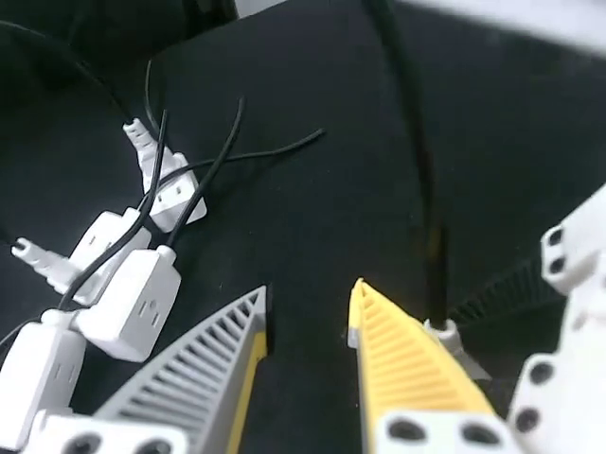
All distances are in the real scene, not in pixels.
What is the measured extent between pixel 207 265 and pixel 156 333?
1.73 inches

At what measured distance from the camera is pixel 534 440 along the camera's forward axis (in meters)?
0.079

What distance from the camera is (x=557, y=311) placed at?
4.39 inches

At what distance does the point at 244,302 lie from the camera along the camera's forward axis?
114 millimetres

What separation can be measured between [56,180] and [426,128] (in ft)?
0.837

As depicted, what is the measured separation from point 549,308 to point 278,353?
0.118 meters

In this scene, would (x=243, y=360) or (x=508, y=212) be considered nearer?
(x=243, y=360)

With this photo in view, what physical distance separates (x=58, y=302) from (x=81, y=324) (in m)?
0.051

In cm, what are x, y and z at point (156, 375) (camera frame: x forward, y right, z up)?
(8.9, -2.8, -3.2)

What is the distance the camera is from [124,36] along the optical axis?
1.350ft

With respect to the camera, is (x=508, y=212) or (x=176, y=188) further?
(x=176, y=188)

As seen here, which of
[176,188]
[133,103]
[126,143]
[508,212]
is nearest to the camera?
[508,212]

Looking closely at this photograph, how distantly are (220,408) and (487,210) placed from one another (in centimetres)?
18.7

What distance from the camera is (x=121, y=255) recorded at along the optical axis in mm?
219

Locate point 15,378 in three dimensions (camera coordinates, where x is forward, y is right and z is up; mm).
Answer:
(179, -115, -65)

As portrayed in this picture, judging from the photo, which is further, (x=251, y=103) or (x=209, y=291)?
(x=251, y=103)

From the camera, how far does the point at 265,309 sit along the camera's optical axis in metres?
0.112

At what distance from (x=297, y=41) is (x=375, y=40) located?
0.065 metres

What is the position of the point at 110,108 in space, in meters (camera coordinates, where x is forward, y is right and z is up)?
(0.352, -0.148, 0.092)

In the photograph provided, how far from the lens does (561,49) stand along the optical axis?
11.56 inches

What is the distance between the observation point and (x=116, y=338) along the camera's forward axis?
0.189 meters

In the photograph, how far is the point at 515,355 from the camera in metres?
0.130

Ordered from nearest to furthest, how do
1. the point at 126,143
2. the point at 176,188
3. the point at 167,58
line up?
the point at 176,188 < the point at 126,143 < the point at 167,58
